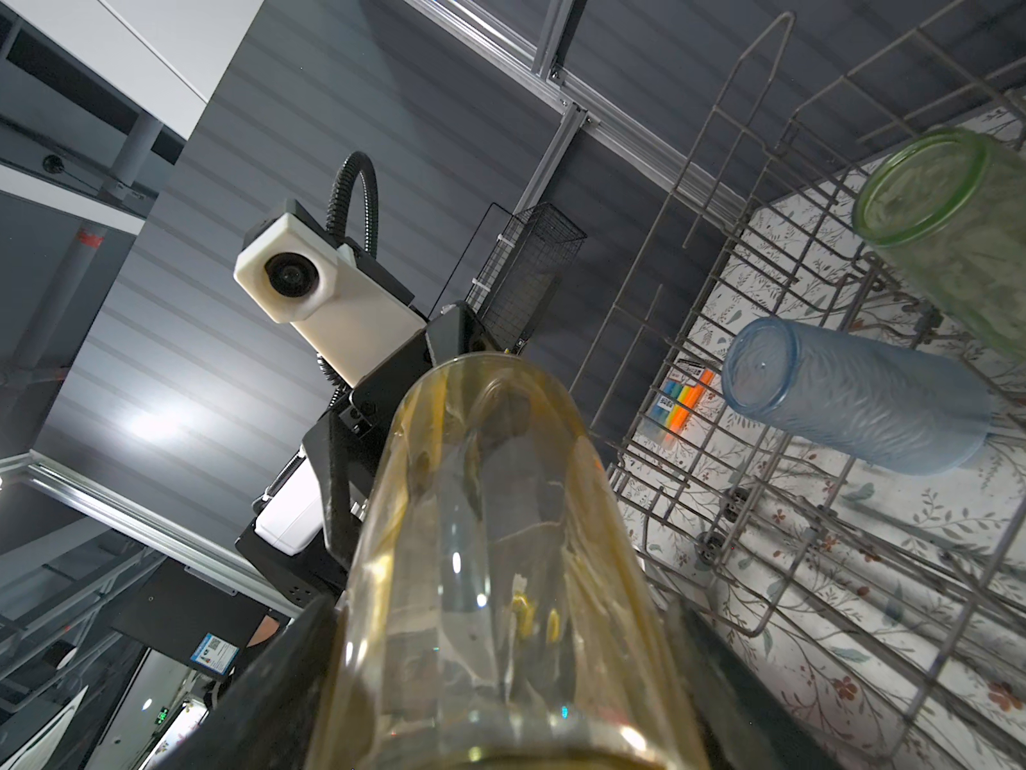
**need width of the blue tumbler
Round it.**
Roughly 0.07 metres

**For this image, determine the depth of the blue tumbler. Round it.**
Roughly 0.27 metres

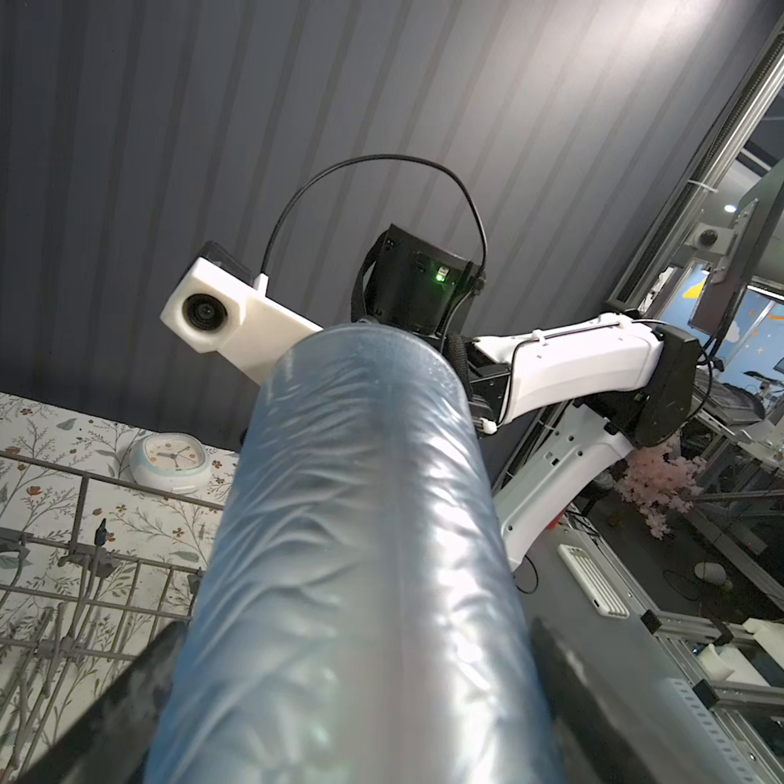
**need width of the clock
Round it.**
Roughly 0.11 metres

**For this image, determine the depth of the clock. Round it.**
Roughly 0.61 metres

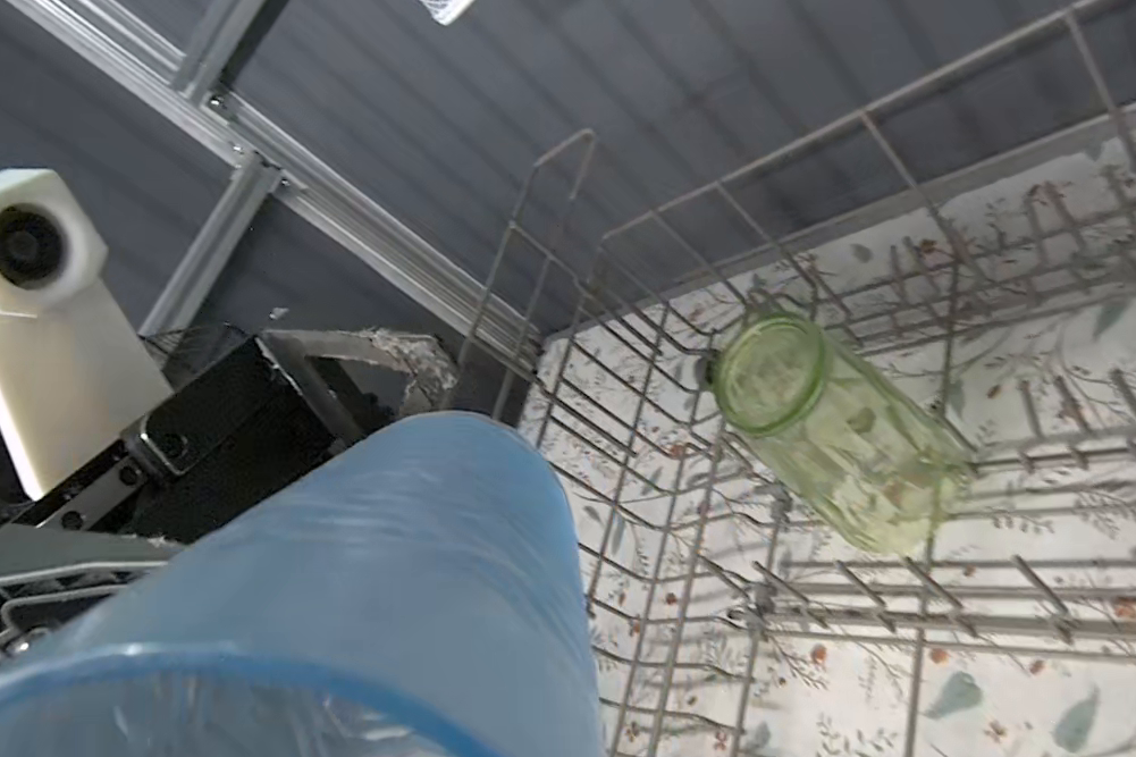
**need width of the green tumbler
Round it.**
Roughly 0.07 metres

**For this image, determine the depth of the green tumbler. Round it.**
Roughly 0.36 metres

